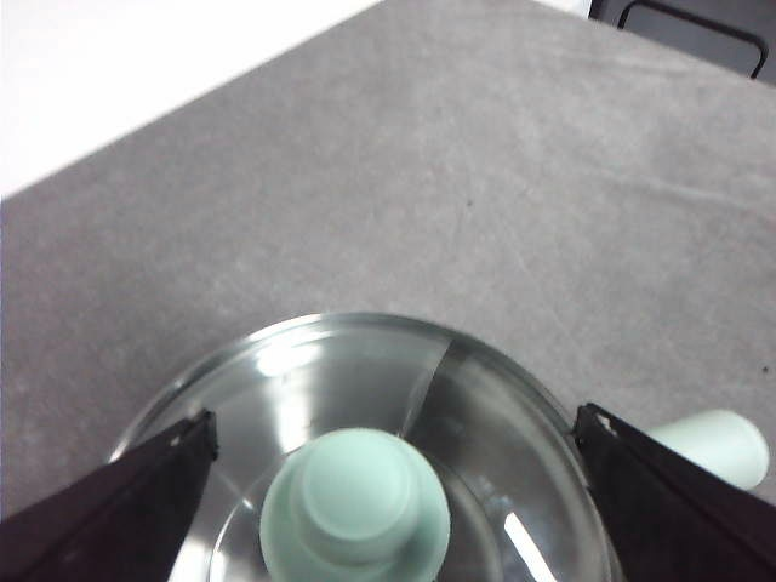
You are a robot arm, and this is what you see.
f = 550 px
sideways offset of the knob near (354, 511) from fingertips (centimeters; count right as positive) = -1.1
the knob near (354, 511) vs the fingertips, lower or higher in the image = lower
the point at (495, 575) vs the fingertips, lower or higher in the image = lower
